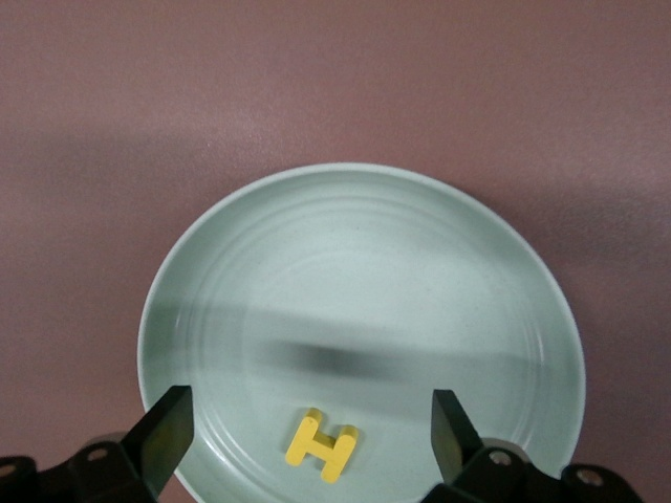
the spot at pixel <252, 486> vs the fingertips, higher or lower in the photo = Lower.
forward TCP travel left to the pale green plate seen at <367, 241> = 32 millimeters.
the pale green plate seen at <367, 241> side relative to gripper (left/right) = Right.
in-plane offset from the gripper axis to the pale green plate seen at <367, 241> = Right: 24 millimeters / up: 66 millimeters.
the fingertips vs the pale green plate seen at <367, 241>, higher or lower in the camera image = Lower.
